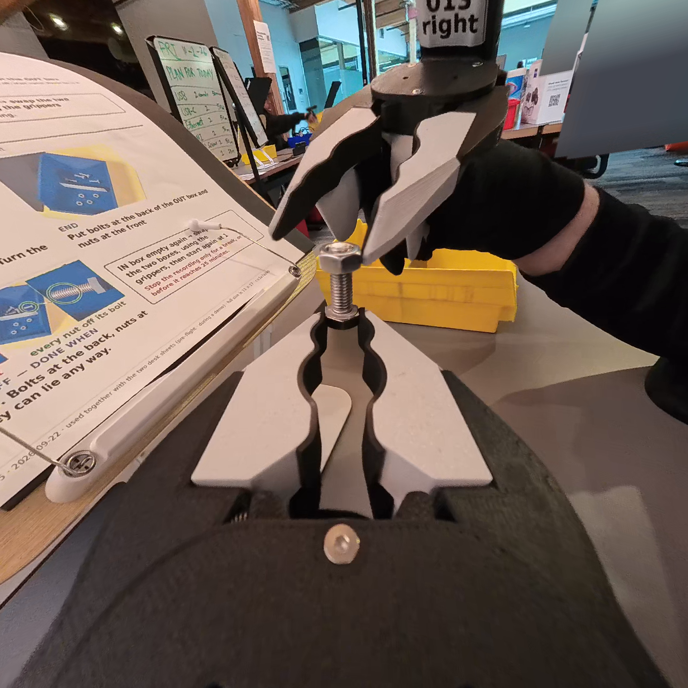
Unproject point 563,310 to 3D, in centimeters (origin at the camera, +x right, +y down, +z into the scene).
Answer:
(32.4, -5.0, 42.7)

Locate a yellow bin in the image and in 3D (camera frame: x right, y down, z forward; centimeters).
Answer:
[428,294], at (11.8, -6.9, 40.4)

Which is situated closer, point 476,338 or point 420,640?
point 420,640

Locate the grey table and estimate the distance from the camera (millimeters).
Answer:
[558,409], 306 millimeters

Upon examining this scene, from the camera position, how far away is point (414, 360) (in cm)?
9.9

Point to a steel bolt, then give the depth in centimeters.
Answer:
(339, 292), 12.5 centimeters

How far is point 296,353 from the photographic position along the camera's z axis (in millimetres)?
103

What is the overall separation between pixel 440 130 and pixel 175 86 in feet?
3.826

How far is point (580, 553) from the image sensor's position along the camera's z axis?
51mm

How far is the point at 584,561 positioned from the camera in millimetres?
50

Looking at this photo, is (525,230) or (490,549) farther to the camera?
(525,230)

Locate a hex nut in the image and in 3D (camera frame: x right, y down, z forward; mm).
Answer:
(339, 257), at (-2, -33, 112)

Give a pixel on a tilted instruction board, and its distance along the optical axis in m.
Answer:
(111, 279), 0.191 m

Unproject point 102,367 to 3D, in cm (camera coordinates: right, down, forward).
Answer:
(-13.7, 1.3, 16.4)

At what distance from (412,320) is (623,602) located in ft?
1.120

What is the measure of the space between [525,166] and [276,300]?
0.729 ft

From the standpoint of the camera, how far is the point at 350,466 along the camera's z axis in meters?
0.296

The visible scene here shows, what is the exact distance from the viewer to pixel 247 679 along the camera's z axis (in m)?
0.037

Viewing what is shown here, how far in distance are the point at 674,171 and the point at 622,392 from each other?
4.142 meters

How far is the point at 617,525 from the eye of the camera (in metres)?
0.224

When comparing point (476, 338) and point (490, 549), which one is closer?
point (490, 549)

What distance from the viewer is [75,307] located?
172 mm
